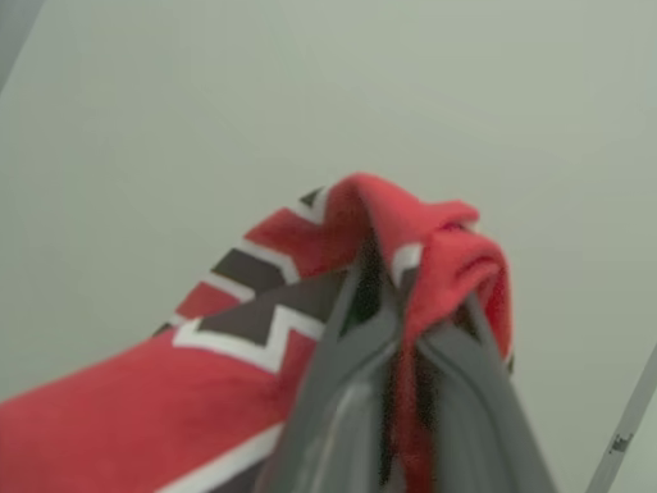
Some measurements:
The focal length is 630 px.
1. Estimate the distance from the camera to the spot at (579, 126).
I'd estimate 0.779 metres.
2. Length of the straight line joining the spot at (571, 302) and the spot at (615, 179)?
approx 0.190 metres
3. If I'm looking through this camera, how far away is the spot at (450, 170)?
The depth is 0.706 metres.
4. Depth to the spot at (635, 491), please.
1.071 metres from the camera.
